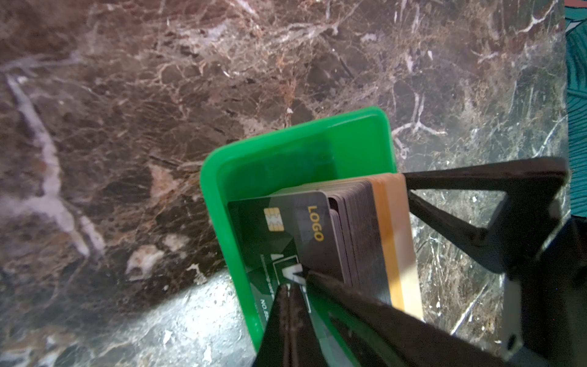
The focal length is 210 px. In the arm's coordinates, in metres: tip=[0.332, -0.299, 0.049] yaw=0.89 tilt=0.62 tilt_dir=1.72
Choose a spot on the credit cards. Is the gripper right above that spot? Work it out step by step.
Credit cards: pixel (359, 238)
Spot straight below the gripper: (273, 281)
Offset right in the image: about 0.030 m
Offset up in the image: about 0.025 m
Image right, in the arm's axes = (cos(yaw), sin(yaw)) = (cos(0.89), sin(0.89)) = (0.629, 0.777)
Image up, in the arm's axes = (-sin(yaw), cos(yaw)) = (-0.777, 0.629)
Move = offset right * image right + offset up * image up = 0.030 * (0.629, 0.777) + 0.025 * (-0.777, 0.629) = (-0.001, 0.039) m
Goal = tip + move = (0.332, -0.299) + (-0.001, 0.039) = (0.331, -0.260) m
Length of the move = sqrt((-0.001)^2 + 0.039^2) = 0.039 m
Lined up (within 0.02 m)? 0.039 >= 0.02, so no
